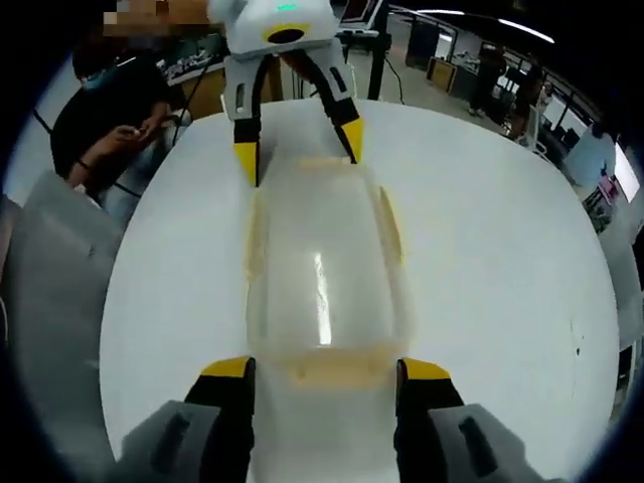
Depth estimate for the end latch at (327, 372), please.
1: 0.08m
2: 0.06m
3: 0.17m
4: 0.12m
4
Depth estimate for the surface at (452, 120), please.
1: 0.31m
2: 0.15m
3: 0.07m
1
Depth estimate for the surface at (226, 224), please.
1: 0.08m
2: 0.17m
3: 0.04m
2
Depth estimate for the surface at (324, 136), please.
1: 0.52m
2: 0.24m
3: 2.48m
4: 1.14m
2
